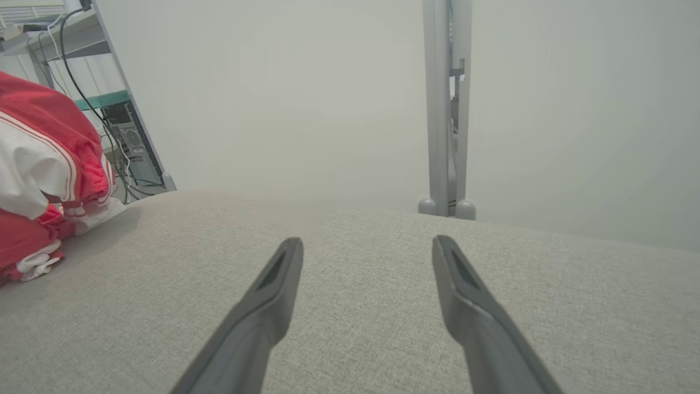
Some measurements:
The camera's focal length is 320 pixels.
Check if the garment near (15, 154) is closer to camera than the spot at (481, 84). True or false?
true
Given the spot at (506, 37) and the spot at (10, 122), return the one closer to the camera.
the spot at (10, 122)
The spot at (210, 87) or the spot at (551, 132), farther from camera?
the spot at (210, 87)
